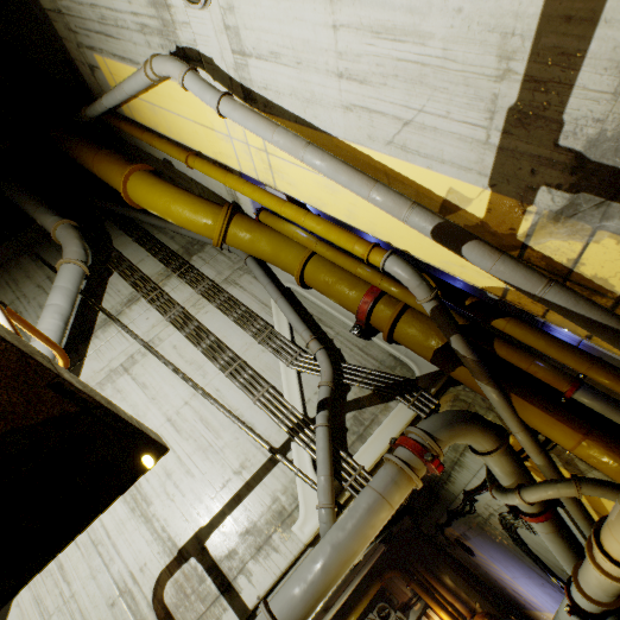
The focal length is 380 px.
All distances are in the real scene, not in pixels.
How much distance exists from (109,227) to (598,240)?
440 inches

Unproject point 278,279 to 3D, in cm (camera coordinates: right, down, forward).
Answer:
(-71, -65, 846)

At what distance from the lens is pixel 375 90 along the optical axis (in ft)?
13.3

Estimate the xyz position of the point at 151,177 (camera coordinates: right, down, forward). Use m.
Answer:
(-3.34, -2.75, 8.07)

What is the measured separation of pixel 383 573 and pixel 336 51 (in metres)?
22.3

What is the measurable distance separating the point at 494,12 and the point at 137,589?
773cm

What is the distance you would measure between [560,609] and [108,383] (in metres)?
10.1

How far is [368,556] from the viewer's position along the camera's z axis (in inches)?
568

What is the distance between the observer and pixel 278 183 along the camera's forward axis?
6534 millimetres

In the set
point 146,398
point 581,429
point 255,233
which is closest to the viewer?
point 581,429

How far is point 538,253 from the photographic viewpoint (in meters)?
3.92

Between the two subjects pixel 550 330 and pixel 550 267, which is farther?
pixel 550 330

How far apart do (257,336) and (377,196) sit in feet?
13.6

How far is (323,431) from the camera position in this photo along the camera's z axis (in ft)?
19.5

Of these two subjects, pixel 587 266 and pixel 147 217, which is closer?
pixel 587 266

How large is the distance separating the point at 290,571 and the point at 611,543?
3.96 metres

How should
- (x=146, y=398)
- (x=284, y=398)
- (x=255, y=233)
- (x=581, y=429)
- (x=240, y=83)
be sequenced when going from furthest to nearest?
(x=255, y=233)
(x=146, y=398)
(x=284, y=398)
(x=240, y=83)
(x=581, y=429)

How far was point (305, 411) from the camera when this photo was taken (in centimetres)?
659

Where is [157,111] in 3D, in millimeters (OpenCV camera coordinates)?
(-3161, -4074, 8028)

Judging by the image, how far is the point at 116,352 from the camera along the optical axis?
26.4 feet

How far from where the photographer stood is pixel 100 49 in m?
8.02

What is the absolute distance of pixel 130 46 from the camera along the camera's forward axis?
279 inches
